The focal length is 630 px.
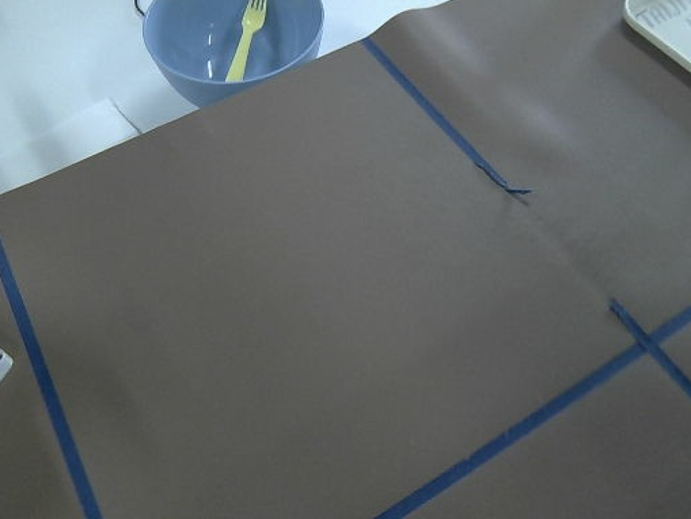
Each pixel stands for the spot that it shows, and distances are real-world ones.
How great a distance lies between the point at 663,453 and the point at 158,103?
2.094ft

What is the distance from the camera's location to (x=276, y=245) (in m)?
0.53

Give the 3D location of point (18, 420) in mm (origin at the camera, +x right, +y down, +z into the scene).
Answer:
(-234, 115, 446)

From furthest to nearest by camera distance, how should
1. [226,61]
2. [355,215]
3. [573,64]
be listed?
[226,61] > [573,64] > [355,215]

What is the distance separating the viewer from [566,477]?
424 mm

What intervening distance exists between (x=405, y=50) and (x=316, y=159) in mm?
170

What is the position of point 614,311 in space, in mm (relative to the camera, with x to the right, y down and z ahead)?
(207, 40, 491)

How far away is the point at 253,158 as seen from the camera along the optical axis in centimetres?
57.8

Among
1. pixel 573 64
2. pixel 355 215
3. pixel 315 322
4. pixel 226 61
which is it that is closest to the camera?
pixel 315 322

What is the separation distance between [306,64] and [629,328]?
39.2 centimetres

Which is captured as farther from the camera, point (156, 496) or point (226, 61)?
point (226, 61)

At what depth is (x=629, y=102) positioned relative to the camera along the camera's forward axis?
2.014 feet

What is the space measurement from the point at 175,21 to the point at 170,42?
29 mm

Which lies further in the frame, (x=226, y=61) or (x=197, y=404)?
(x=226, y=61)

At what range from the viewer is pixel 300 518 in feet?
1.35

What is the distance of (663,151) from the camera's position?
57.9cm

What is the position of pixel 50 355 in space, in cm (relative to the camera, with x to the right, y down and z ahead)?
(-22.3, 7.2, 47.3)

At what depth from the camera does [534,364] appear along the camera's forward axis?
1.534 feet

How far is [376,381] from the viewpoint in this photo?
1.514 ft

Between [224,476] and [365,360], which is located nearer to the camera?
[224,476]

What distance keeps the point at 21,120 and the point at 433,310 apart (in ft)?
1.85

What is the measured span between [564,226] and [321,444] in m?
0.27

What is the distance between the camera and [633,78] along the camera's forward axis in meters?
0.63
